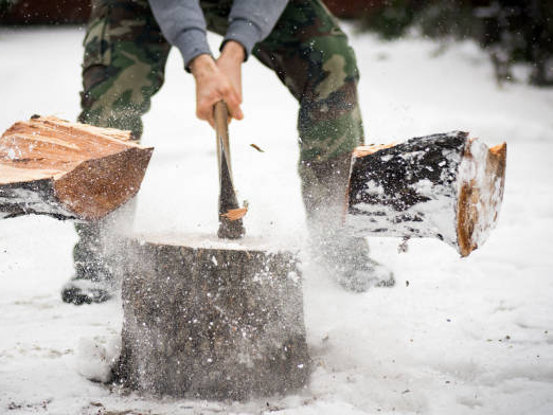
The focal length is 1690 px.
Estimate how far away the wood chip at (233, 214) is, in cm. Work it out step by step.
Opposite edges: (219, 215), (247, 210)
Actual size ≈ 5.4 cm
Size in pixels = √((247 - 219)² + (215 - 210)²) = 28 px
Distance from the camera = focal length · actual size / size in pixels = 1690 · 5.4 / 28 = 325.9 cm
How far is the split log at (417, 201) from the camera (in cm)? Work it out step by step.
Opposite edges: (348, 192), (504, 192)
Actual size ≈ 28.0 cm
Size in pixels = 504 - 348 = 156 px
Distance from the camera = focal length · actual size / size in pixels = 1690 · 28.0 / 156 = 303.3 cm
